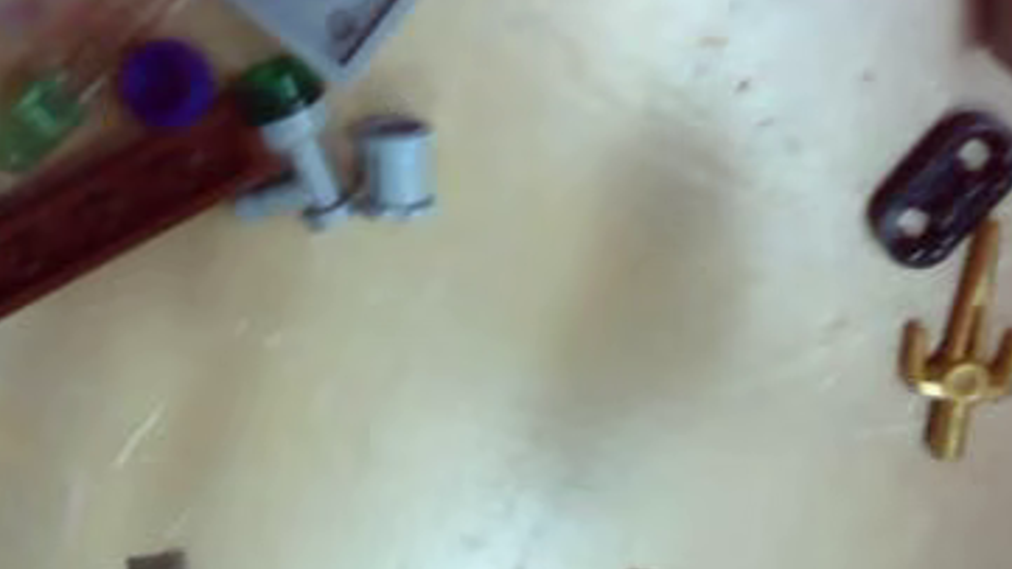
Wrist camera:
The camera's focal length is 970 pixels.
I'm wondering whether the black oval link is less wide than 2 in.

Yes

